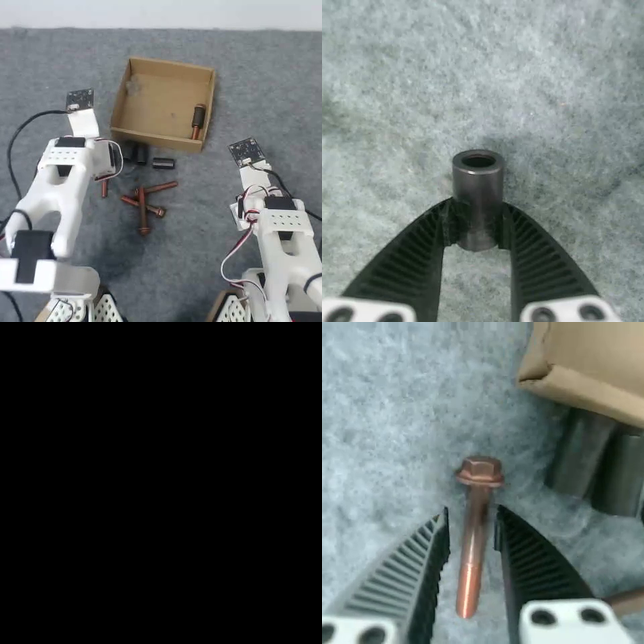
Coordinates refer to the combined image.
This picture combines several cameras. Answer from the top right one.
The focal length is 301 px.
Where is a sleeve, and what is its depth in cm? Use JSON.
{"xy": [478, 178], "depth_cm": 10.4}
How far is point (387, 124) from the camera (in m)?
0.121
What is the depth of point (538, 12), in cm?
11.9
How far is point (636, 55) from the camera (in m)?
0.124
